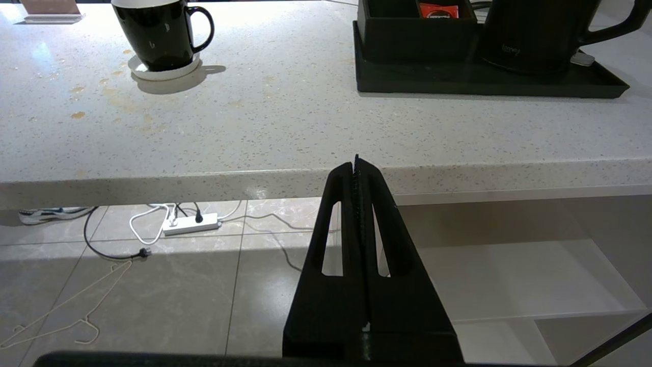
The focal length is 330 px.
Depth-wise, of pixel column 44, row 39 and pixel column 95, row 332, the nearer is pixel column 44, row 39.
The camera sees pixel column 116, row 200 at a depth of 13 inches.
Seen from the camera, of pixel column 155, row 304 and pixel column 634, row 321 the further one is pixel column 155, row 304.
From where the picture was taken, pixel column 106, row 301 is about 45 inches away.
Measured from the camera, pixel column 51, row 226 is 53 inches away.
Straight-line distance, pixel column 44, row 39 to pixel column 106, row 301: 37 inches.
